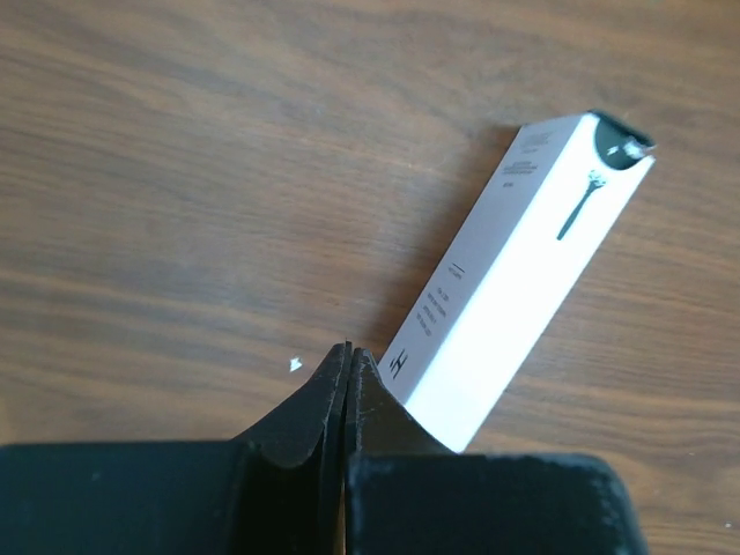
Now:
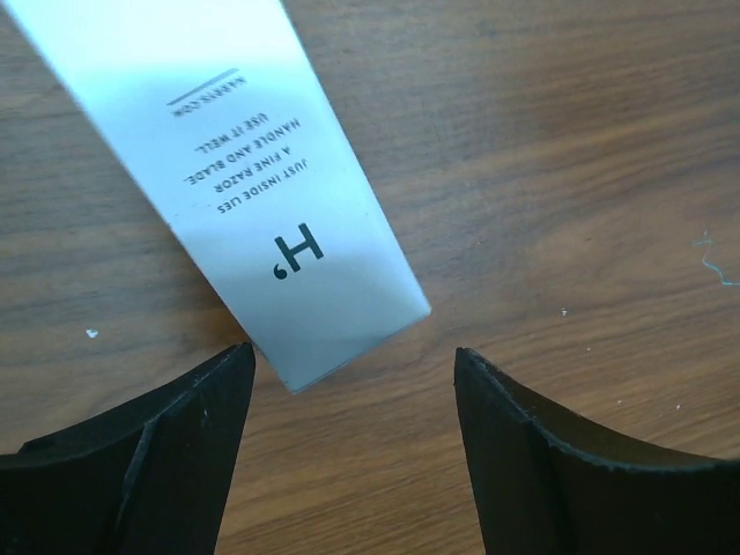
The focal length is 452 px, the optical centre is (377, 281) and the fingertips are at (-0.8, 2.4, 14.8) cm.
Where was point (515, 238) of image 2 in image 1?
[715, 460]
